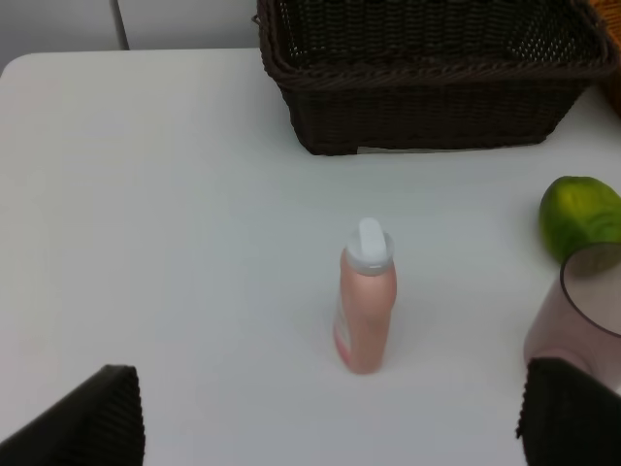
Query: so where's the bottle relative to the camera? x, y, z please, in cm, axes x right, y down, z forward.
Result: (3.0, 3.6, 34.1)
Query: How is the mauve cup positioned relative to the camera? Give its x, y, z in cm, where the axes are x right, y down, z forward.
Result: (14.6, 5.0, 33.3)
